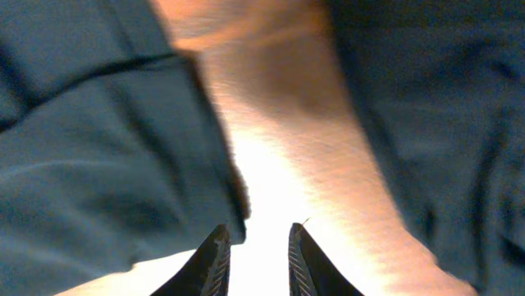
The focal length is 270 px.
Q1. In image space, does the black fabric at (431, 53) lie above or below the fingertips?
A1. above

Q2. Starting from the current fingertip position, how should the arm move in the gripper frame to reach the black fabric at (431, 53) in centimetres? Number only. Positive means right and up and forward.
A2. [7.0, 6.1, 4.2]

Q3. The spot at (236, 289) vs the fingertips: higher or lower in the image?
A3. lower

